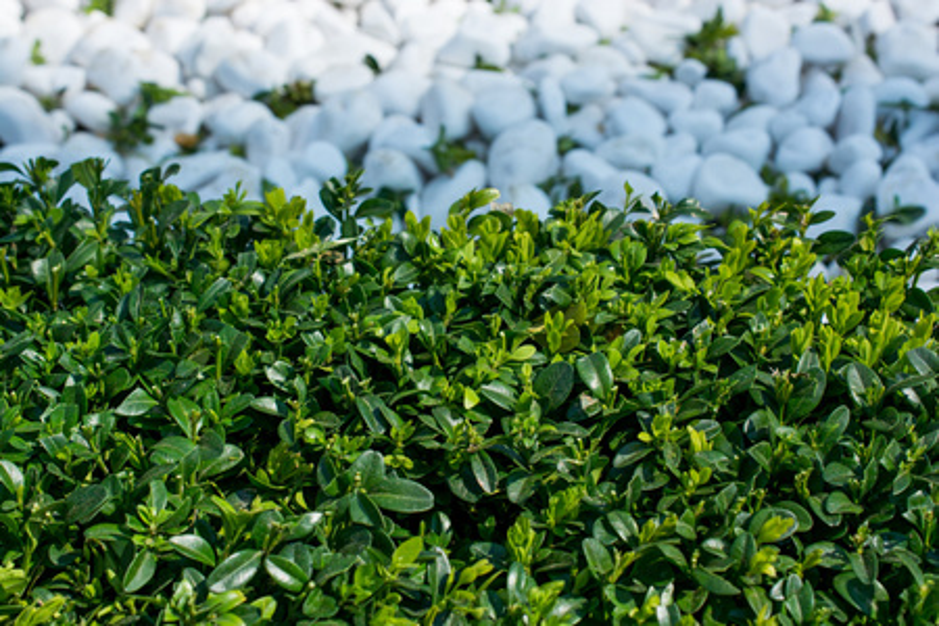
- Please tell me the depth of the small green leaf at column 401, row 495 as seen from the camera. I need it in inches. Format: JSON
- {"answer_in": 24.4}
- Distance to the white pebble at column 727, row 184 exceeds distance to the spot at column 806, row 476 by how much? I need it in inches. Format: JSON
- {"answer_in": 14.8}
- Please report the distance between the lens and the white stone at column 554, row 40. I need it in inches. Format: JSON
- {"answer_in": 43.8}
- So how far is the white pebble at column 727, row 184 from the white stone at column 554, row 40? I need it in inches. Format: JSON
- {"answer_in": 7.7}
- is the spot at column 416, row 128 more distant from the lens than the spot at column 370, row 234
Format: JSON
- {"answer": true}
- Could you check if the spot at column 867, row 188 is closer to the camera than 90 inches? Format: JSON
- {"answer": true}
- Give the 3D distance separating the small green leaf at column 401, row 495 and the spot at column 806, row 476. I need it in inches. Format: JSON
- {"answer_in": 6.7}
